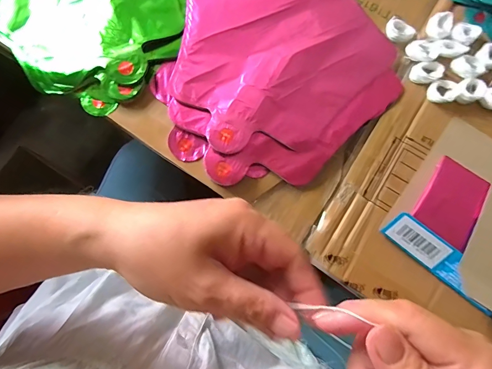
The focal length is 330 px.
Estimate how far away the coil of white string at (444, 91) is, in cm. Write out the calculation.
Opposite edges: (426, 92), (459, 92)
Physical size ~ 3.5 cm
Apparent size = 459 - 426 = 33 px
Depth = focal length * physical size / apparent size = 330 * 3.5 / 33 = 35.0 cm
